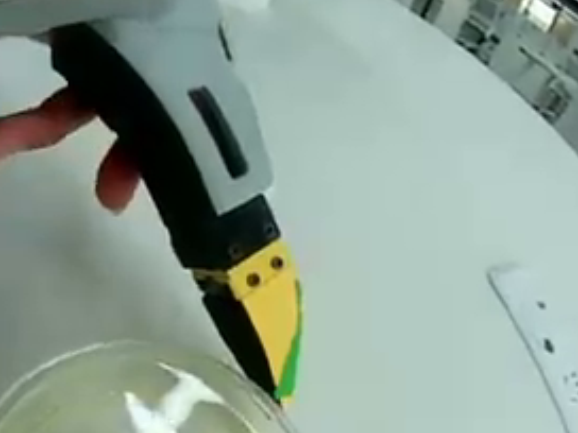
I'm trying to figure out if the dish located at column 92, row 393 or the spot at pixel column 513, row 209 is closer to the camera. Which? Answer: the dish located at column 92, row 393
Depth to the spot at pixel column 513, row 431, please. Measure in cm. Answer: 19 centimeters
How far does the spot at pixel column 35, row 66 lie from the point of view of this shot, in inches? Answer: 11 inches
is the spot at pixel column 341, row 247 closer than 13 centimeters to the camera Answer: nope
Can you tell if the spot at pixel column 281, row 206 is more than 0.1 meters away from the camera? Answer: yep
